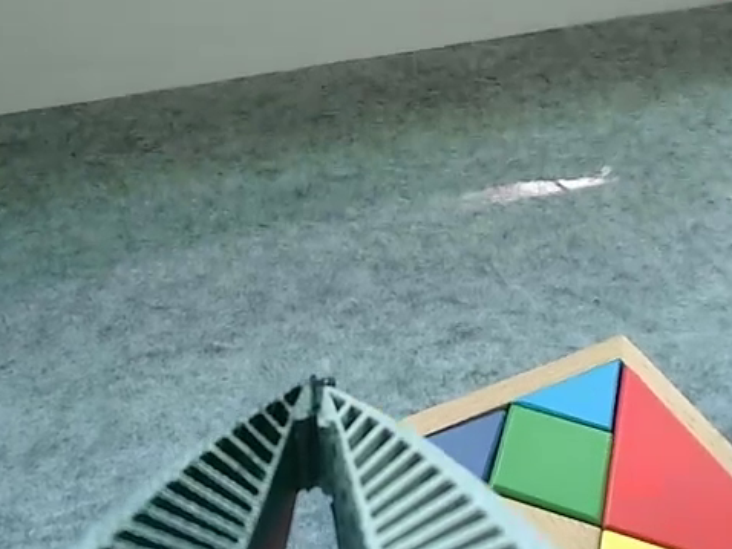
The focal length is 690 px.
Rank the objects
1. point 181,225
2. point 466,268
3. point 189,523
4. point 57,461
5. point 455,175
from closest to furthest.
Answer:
1. point 189,523
2. point 57,461
3. point 466,268
4. point 181,225
5. point 455,175

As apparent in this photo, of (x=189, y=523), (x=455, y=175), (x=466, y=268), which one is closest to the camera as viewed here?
(x=189, y=523)

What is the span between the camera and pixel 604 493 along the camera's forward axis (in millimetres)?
220

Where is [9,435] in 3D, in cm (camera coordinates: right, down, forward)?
(-12.9, 5.8, 24.6)

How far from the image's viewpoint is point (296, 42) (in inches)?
17.33

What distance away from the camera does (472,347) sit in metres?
0.277

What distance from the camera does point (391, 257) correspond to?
1.040 feet

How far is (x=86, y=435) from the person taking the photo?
246mm

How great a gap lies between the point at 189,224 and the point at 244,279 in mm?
50

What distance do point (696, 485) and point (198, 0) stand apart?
1.161 feet

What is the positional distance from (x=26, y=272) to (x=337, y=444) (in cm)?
25.2

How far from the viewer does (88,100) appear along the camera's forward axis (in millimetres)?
424

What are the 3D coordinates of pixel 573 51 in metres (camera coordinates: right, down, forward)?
(0.137, -0.147, 0.466)

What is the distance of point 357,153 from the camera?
14.97 inches

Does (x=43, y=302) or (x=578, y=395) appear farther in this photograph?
(x=43, y=302)

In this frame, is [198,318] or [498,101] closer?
[198,318]

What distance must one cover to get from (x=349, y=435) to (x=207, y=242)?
0.233 meters

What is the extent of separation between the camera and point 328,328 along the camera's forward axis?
285 mm

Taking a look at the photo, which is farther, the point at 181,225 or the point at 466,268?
the point at 181,225

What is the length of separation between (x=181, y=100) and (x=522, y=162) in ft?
0.686

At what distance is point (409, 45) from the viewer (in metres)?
0.464

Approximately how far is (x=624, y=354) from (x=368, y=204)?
143mm

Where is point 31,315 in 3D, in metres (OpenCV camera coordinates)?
(-0.142, 0.018, 0.290)
